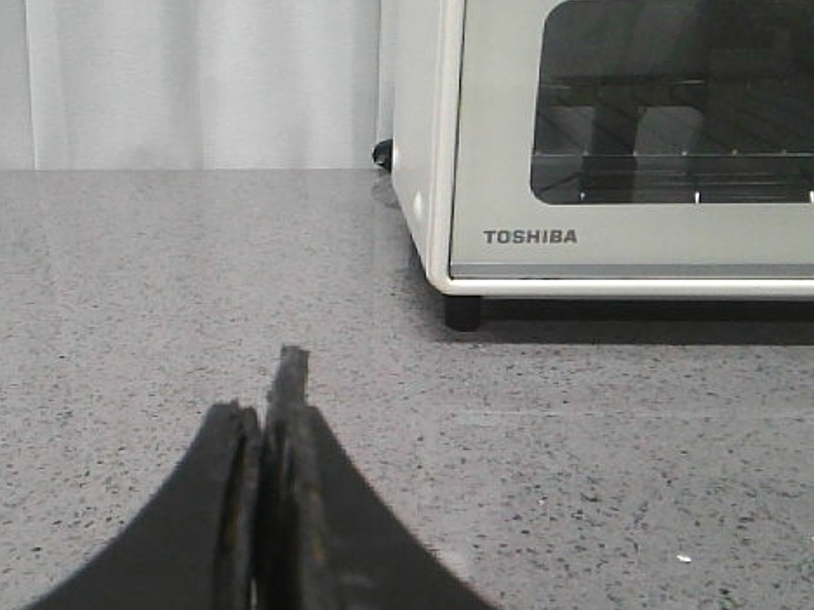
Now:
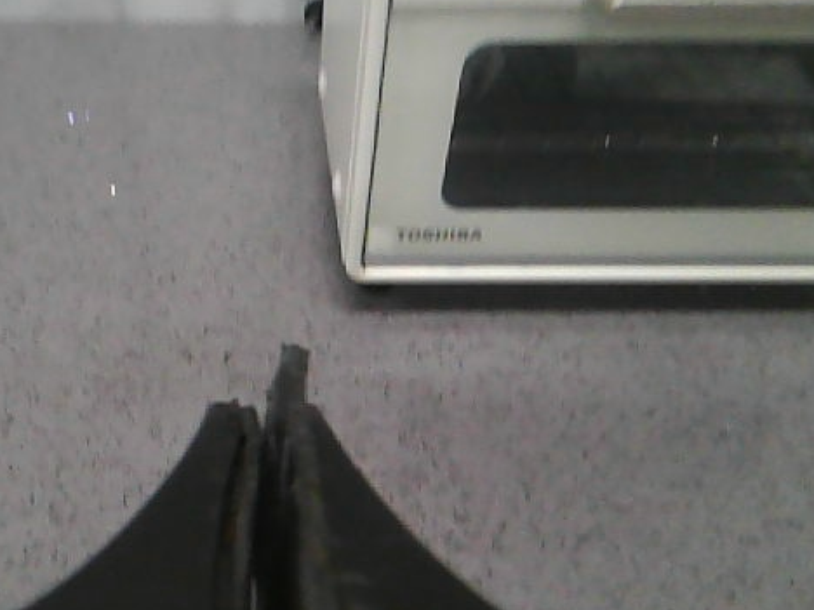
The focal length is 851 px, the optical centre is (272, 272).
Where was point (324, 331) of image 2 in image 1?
[410, 355]
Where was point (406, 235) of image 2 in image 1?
[494, 239]
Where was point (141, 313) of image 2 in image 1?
[213, 341]
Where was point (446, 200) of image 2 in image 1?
[534, 195]
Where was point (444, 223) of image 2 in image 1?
[535, 224]
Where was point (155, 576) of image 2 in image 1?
on the gripper
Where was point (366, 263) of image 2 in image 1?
[452, 274]
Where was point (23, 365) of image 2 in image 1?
[86, 376]
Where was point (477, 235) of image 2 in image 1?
[571, 238]
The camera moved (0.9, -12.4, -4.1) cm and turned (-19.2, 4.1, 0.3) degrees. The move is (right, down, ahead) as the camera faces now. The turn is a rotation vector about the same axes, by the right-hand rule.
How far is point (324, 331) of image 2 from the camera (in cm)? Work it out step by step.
Same point in image 1: (410, 355)
Lens distortion: small
Without the rotation = (410, 355) rotated by (19.2, -4.1, -0.3) degrees = (350, 66)
Disparity in y = 66 − 331 = -265 px
Pixels from centre = 66 − 272 = -206 px
Depth = (focal length × move down − pixels from centre × move ahead) ÷ disparity = (851 × (-12.4) − (-206) × (-4.1)) ÷ (-265) = (-10552.4 − 844.6) ÷ (-265) = -11397 ÷ (-265) = 43.0 cm
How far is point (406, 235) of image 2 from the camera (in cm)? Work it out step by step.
Same point in image 1: (494, 239)
Lens distortion: small
Without the rotation = (494, 239) rotated by (19.2, -4.1, -0.3) degrees = (442, -60)
Disparity in y = -60 − 235 = -295 px
Pixels from centre = -60 − 272 = -332 px
Depth = (focal length × move down − pixels from centre × move ahead) ÷ disparity = (851 × (-12.4) − (-332) × (-4.1)) ÷ (-295) = (-10552.4 − 1361.2) ÷ (-295) = -11913.6 ÷ (-295) = 40.4 cm
